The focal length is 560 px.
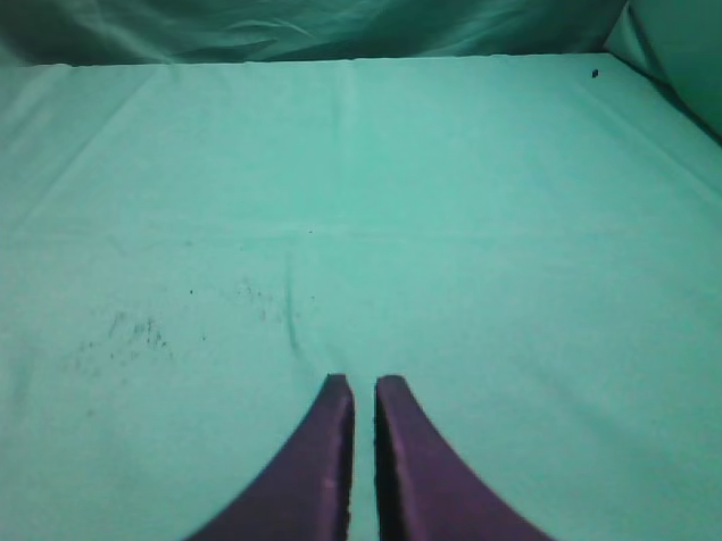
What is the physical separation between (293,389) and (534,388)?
0.12 metres

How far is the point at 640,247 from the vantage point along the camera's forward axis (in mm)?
359

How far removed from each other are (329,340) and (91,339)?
13.7cm

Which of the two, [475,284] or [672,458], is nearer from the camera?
[672,458]

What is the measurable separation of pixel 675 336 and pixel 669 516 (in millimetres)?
105

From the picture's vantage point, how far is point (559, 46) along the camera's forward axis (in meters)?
0.64

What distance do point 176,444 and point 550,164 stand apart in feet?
1.11

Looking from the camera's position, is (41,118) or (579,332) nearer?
(579,332)

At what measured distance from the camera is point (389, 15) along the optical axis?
2.099ft

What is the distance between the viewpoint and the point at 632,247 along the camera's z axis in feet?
1.18

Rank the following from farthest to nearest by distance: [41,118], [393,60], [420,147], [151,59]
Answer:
1. [151,59]
2. [393,60]
3. [41,118]
4. [420,147]

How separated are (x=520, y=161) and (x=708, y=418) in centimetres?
24.6

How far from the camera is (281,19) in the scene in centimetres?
65.9

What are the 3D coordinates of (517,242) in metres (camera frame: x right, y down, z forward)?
(0.105, -0.019, 0.371)

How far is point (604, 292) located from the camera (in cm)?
33.0

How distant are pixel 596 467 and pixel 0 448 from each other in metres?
0.28

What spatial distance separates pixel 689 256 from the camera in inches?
13.76

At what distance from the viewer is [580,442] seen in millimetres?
258

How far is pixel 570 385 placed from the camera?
0.926ft

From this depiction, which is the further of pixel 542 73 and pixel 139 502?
pixel 542 73

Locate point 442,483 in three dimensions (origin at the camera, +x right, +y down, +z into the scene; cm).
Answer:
(1.1, 2.9, 7.7)

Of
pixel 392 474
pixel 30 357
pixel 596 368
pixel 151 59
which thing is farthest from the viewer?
pixel 151 59

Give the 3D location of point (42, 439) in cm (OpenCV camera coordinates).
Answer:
(-15.3, 8.1, 27.5)
